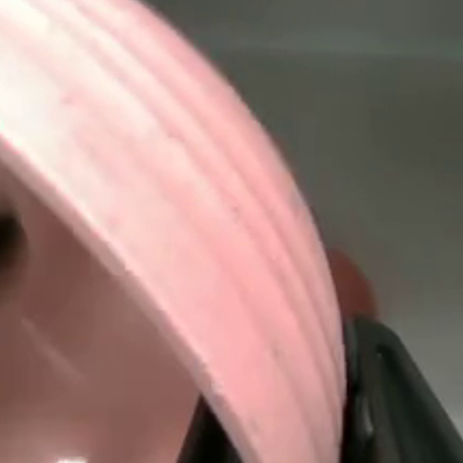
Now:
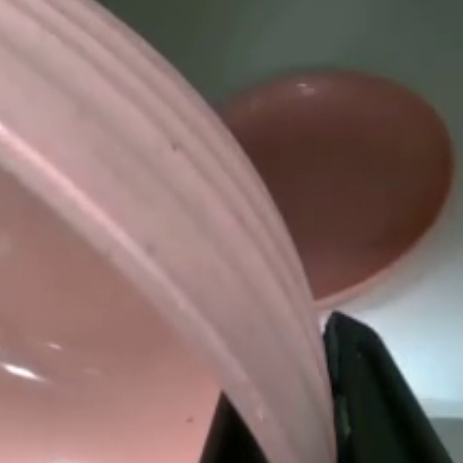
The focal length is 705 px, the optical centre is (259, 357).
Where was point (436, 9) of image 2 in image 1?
[381, 188]
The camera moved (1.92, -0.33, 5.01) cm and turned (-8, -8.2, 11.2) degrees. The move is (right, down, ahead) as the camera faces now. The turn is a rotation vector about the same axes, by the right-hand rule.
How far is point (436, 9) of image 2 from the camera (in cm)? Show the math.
Match in image 1: (381, 188)
Lens distortion: too large to triangulate
Estimated depth ~ 40.2 cm
